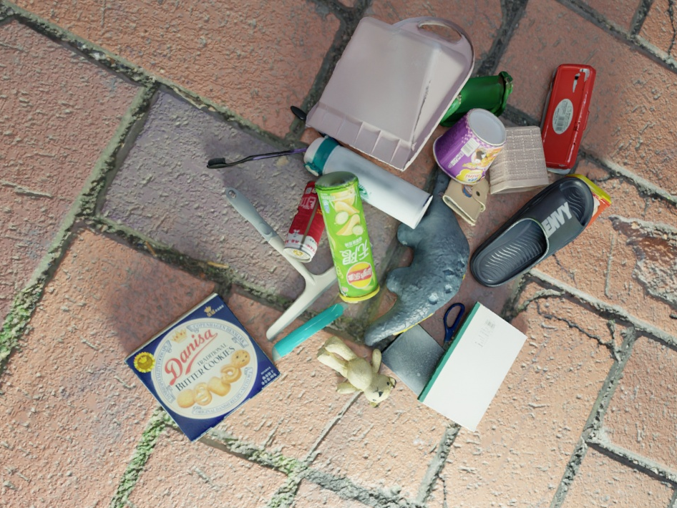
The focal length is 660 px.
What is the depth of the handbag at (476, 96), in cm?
116.9
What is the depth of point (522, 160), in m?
1.167
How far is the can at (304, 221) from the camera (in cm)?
111.0
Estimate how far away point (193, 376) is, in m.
1.074
